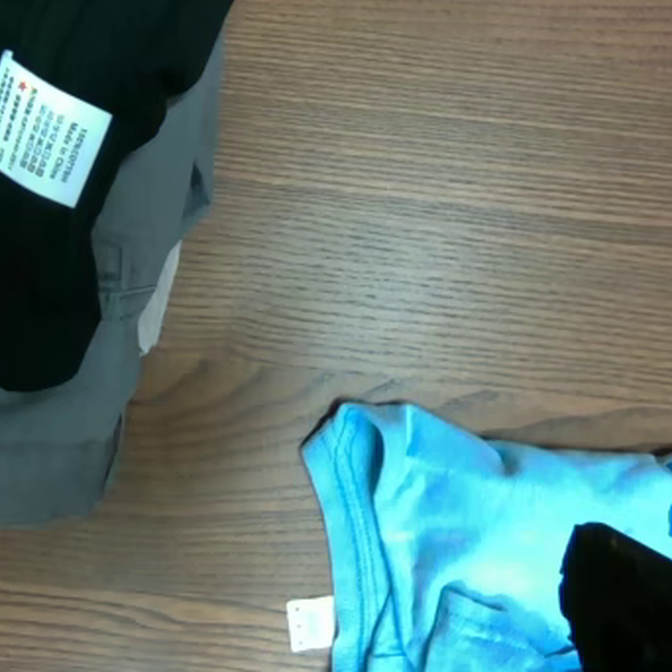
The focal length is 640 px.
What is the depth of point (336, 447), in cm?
31.8
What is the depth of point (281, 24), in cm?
31.3
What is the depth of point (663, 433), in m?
0.328
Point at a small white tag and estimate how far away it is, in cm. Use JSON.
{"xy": [40, 132], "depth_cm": 15.3}
